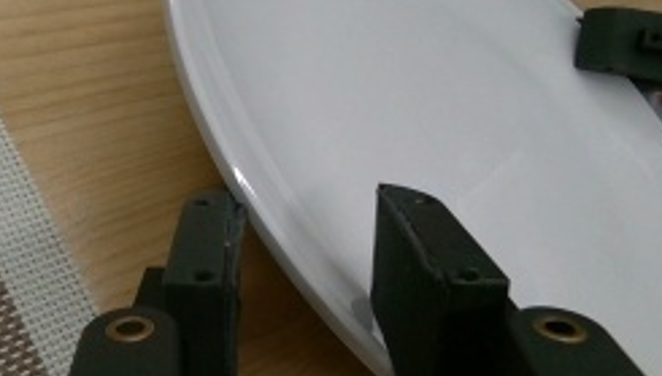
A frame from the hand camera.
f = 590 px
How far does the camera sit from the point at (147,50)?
16.0cm
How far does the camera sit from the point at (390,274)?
9.2cm
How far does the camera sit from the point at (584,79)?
23.8cm
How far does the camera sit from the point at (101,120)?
14.0cm
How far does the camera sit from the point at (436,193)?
17.3cm
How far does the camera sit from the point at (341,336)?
9.9cm
